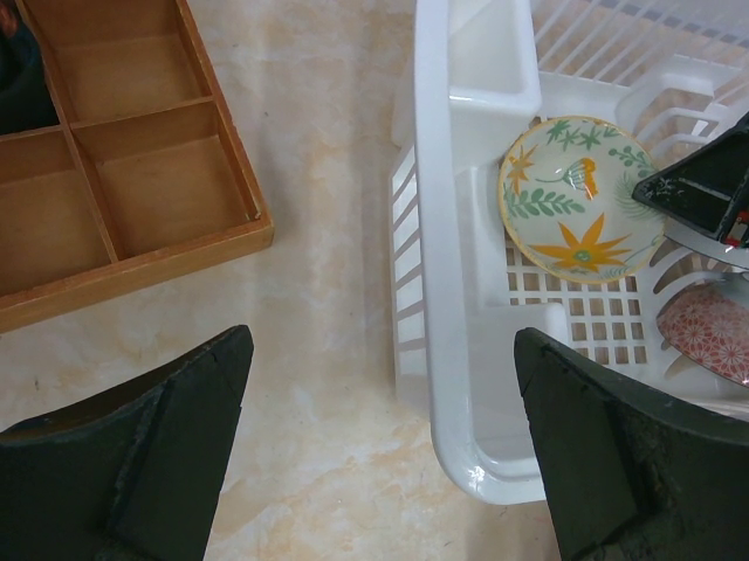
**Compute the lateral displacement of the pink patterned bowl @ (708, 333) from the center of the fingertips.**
9.0 inches to the right

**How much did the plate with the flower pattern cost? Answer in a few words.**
Can't tell from the photo

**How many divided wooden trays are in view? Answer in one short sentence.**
There is one divided wooden tray.

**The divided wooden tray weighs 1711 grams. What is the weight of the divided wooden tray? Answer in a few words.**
1711 grams

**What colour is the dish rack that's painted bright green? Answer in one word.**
White

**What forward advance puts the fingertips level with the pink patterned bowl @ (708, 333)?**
about 3.8 inches

